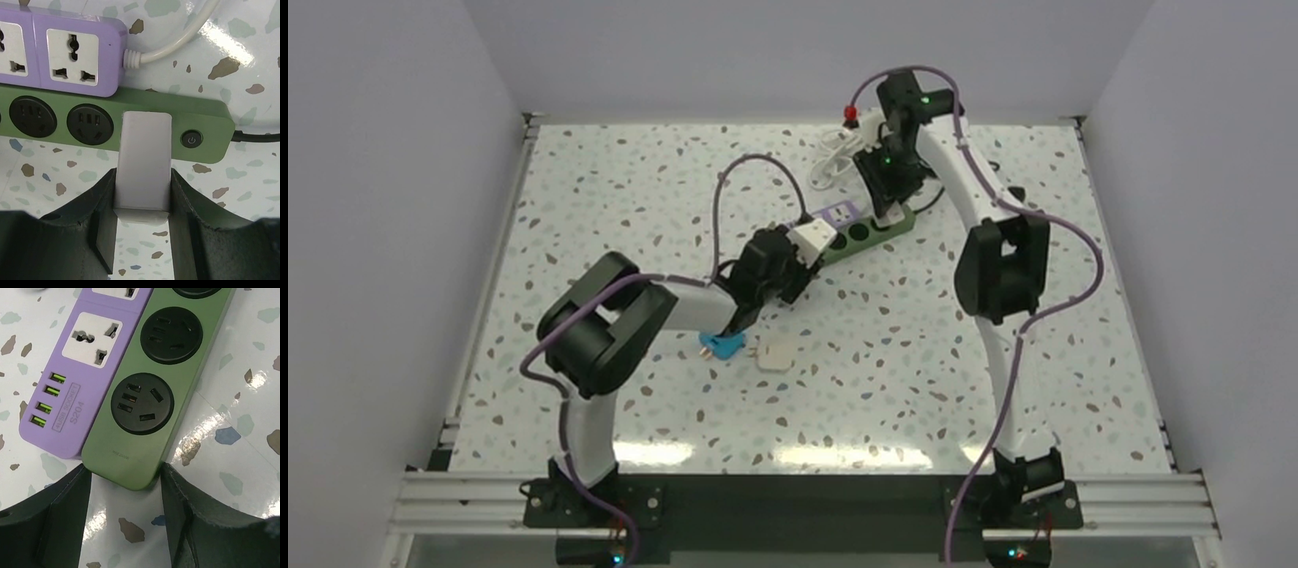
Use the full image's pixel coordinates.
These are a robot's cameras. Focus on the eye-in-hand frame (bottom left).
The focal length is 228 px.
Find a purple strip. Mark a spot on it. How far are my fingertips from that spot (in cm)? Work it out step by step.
Where the fingertips would meet: at (125, 467), depth ≈ 14.8 cm
Purple strip: at (59, 416), depth ≈ 14.4 cm
Forward = object depth − fingertip depth = 14.4 − 14.8 = -0.4 cm
Right of the fingertips ≈ -4.2 cm
Down from the fingertips ≈ -3.3 cm
Distance = √(forward² + right² + down²) = √((-0.4)² + (-4.2)² + (-3.3)²) = 5.4 cm
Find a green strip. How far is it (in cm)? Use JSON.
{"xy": [122, 451], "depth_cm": 13.0}
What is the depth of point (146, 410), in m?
0.129
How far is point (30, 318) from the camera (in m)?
0.203
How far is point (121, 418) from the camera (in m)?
0.130
